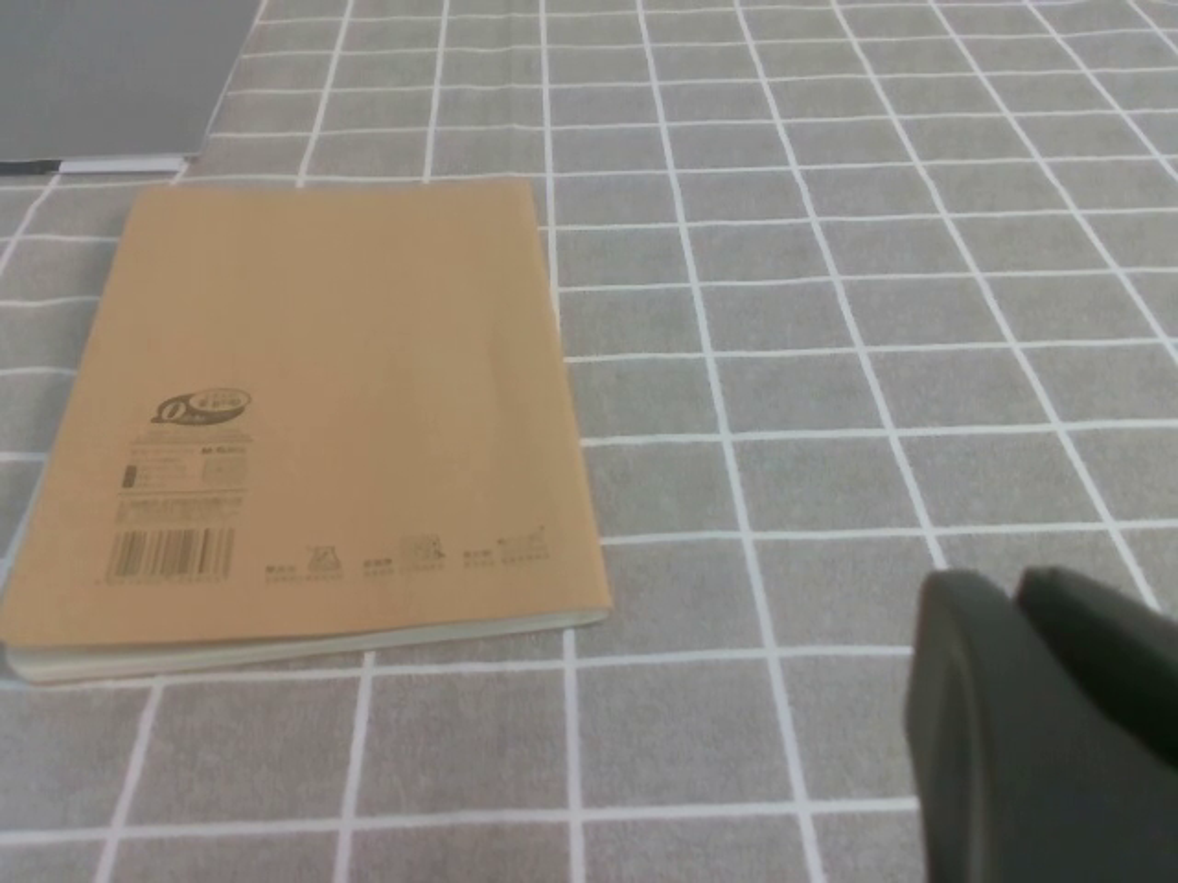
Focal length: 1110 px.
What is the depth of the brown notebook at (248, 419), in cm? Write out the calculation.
Actual size ≈ 15.3 cm
Opposite edges: (55, 442), (567, 383)
Size in the image = √((567 - 55)² + (442 - 383)²) = 515 px
Distance = focal length · actual size / size in the image = 1110 · 15.3 / 515 = 33.0 cm
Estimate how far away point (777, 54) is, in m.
0.532
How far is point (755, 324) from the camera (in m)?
0.379
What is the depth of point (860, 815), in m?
0.241
